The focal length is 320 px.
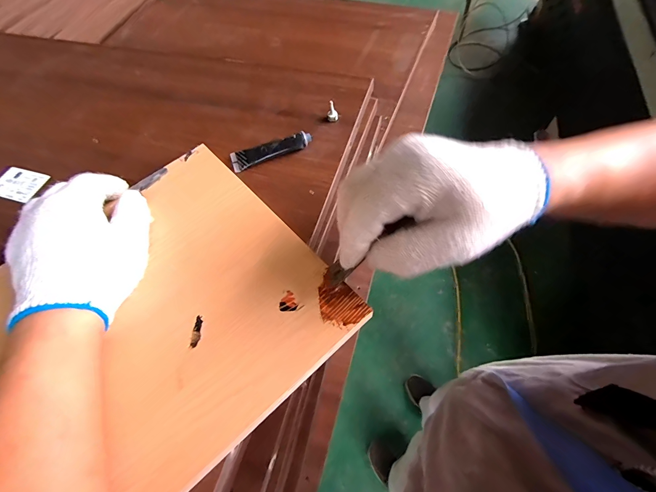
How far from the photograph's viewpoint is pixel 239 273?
27.7 cm

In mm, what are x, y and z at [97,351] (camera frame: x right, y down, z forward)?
(-161, 74, 223)

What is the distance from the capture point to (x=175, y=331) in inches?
9.86

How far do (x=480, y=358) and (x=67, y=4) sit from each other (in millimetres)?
1934

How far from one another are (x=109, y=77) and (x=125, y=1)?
2.566 ft

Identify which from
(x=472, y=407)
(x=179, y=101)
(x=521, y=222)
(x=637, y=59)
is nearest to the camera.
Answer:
(x=521, y=222)

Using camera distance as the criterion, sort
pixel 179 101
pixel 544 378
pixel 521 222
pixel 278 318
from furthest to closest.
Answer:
1. pixel 179 101
2. pixel 544 378
3. pixel 278 318
4. pixel 521 222

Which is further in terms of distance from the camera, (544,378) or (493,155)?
(544,378)

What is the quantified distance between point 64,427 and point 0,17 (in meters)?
1.158

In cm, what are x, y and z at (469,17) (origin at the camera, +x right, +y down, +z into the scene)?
(99.0, -160.1, 224.3)

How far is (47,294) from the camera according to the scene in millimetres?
214

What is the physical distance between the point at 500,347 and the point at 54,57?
5.509 feet

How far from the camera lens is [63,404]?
19.3cm

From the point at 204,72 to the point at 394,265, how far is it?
417 mm

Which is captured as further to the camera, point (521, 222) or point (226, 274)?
point (226, 274)

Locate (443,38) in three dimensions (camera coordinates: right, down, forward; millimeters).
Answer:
(291, -522, 803)

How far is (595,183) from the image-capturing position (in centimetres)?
22.5

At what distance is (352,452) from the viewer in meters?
1.265

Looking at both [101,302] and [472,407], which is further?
[472,407]

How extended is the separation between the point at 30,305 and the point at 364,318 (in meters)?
0.229

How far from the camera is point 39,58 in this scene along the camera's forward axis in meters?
0.495

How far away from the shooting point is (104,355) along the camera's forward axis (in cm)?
22.5

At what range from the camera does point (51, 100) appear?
1.455 feet
